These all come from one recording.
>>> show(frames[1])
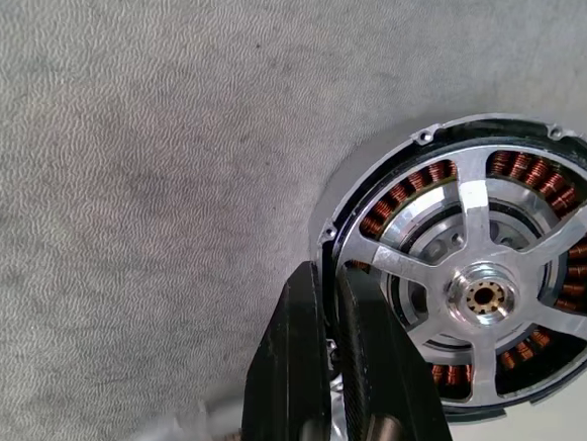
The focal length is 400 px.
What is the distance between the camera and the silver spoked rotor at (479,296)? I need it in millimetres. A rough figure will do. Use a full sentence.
The distance from the camera to the silver spoked rotor at (479,296) is 97 millimeters.
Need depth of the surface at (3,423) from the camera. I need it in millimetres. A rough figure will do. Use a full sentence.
In camera coordinates, the surface at (3,423) has a depth of 110 millimeters.
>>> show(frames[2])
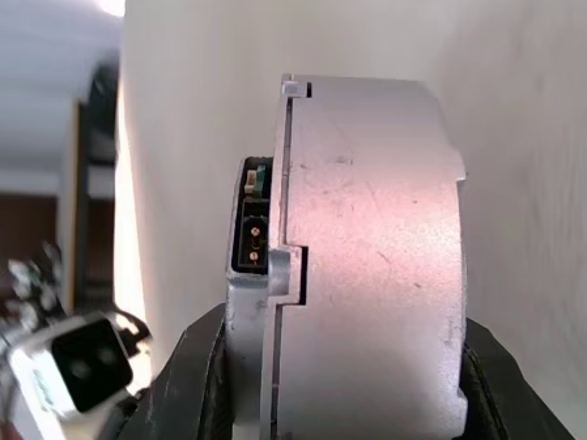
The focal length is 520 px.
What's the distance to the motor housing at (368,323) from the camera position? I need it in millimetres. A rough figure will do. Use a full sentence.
The distance between the lens and the motor housing at (368,323) is 70 millimeters.
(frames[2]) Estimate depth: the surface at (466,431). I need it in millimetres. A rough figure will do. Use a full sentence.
The surface at (466,431) is at a depth of 74 millimeters.
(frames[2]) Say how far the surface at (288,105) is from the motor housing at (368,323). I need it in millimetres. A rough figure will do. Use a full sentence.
Going straight from the surface at (288,105) to the motor housing at (368,323) covers 41 millimeters.
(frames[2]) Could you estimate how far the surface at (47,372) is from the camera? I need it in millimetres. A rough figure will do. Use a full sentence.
The surface at (47,372) has a depth from the camera of 221 millimeters.
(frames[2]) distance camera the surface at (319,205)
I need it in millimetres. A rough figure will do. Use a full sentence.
From the look of it, the surface at (319,205) is 76 millimeters from the camera.
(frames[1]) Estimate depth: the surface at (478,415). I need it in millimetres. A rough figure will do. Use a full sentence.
The range from the camera to the surface at (478,415) is 108 millimeters.
